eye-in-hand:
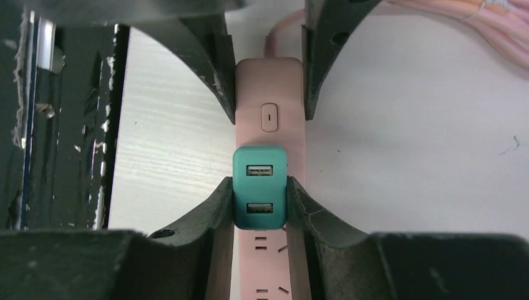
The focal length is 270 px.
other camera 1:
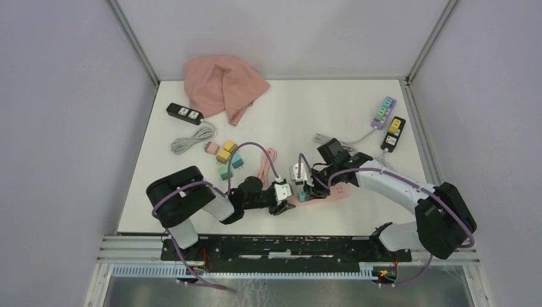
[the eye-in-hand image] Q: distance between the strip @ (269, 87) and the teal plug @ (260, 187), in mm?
72 millimeters

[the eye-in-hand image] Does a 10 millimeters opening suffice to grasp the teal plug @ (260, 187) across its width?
no

